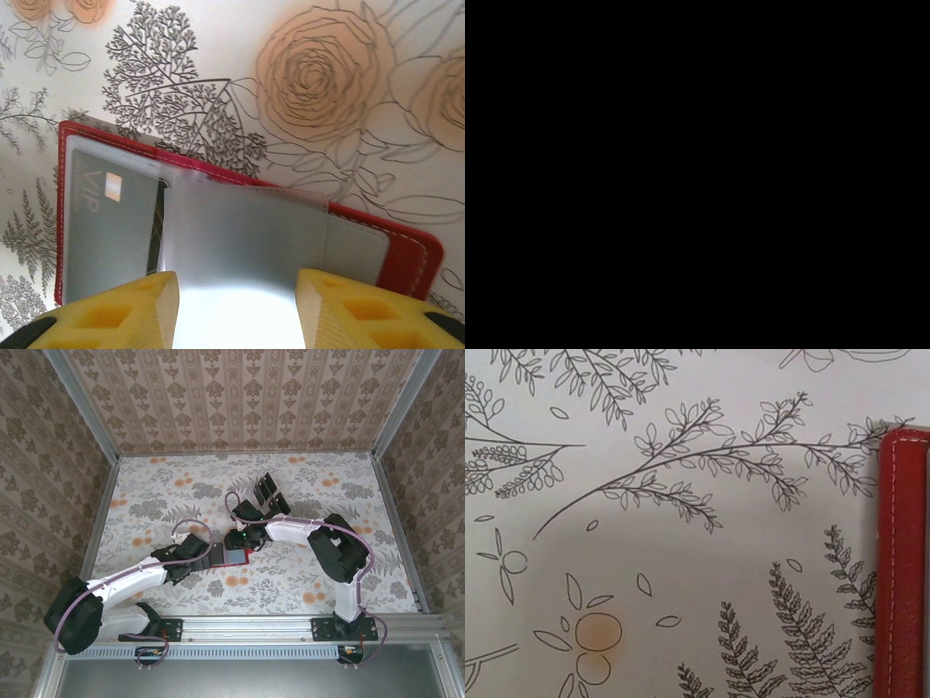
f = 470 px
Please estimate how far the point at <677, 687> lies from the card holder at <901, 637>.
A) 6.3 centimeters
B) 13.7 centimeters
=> A)
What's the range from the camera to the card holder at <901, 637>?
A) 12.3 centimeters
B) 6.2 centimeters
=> A)
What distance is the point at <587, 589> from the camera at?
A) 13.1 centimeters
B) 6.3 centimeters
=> A)
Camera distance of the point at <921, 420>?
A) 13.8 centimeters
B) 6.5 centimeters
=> A)
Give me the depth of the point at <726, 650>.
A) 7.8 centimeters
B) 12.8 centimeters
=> B)
